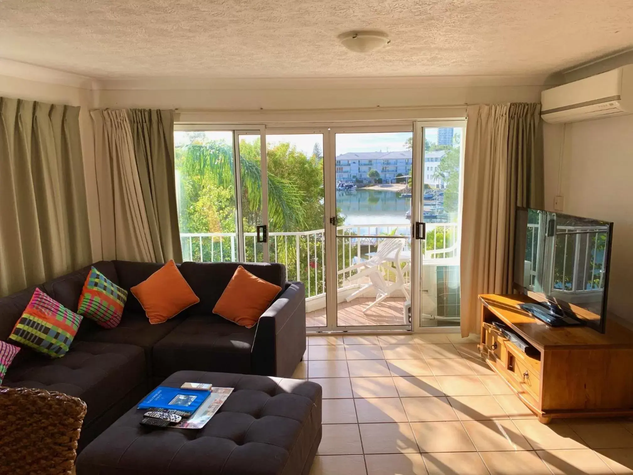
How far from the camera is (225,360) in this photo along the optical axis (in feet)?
10.2

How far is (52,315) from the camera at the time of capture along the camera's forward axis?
2.98 metres

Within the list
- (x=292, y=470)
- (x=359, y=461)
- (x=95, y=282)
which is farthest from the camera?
(x=95, y=282)

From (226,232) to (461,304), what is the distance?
2.26 meters

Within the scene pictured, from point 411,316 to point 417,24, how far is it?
2.83 m

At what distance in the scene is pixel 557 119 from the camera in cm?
380

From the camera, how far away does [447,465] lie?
2.52 m

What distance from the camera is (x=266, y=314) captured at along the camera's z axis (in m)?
3.05

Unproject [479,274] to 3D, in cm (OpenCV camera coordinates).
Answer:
(144, 32, 415)

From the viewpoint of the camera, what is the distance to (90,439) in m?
2.55

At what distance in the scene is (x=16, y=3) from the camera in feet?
6.64

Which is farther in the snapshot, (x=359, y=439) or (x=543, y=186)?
(x=543, y=186)

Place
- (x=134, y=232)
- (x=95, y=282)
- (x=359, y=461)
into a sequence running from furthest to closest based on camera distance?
1. (x=134, y=232)
2. (x=95, y=282)
3. (x=359, y=461)

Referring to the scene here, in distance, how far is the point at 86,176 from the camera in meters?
4.07

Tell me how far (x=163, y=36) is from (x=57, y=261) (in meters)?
2.00

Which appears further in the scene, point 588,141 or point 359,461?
point 588,141

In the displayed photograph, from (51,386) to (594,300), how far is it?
3.22 metres

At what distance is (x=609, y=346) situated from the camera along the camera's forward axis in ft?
9.23

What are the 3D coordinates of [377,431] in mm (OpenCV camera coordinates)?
(371, 1179, 2852)

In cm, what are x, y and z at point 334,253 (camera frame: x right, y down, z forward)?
(17, 16, 443)

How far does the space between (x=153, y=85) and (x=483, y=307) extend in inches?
134

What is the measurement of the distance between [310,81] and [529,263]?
2.35 metres

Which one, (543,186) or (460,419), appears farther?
(543,186)
